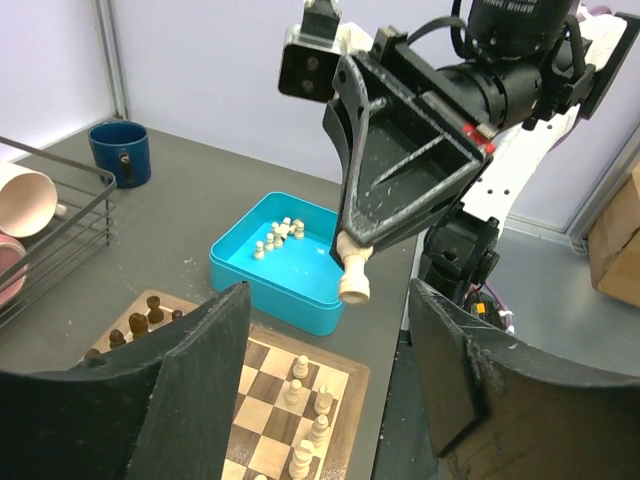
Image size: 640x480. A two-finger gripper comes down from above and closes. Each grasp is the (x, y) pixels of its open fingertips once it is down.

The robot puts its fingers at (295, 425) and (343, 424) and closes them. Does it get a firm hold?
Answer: Yes

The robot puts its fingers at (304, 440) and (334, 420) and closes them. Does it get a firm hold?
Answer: No

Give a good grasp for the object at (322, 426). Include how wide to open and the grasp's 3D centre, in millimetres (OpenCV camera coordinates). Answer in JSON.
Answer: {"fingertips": [[302, 422], [337, 438]], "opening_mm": 36, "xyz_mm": [-5, 182, 373]}

